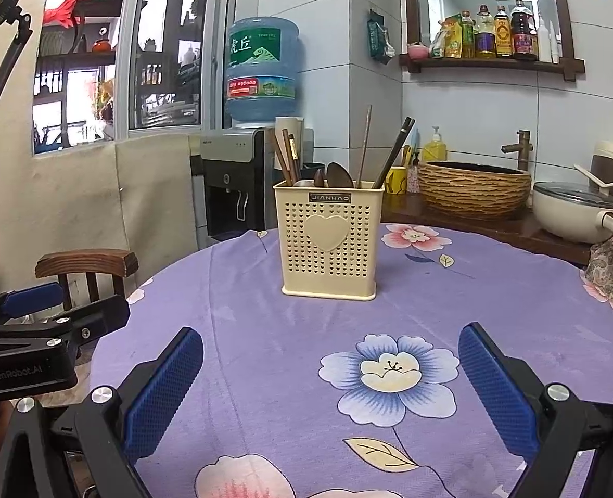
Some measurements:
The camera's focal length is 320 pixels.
Need to know the nearer one: the spot at [375, 46] or the cream pan at [577, 208].
=> The cream pan at [577, 208].
Which is farther away in this picture, the woven basin at [475, 187] or the spot at [324, 493]?
=> The woven basin at [475, 187].
Measured from the camera, is the spot at [311, 400] farther than the spot at [506, 121]? Reply YES or NO.
=> NO.
Judging from the image, how far is the cream pan at [577, 208] from the woven basin at [475, 187]? Report lengths in centimetres. Round it.
=> 29 centimetres.
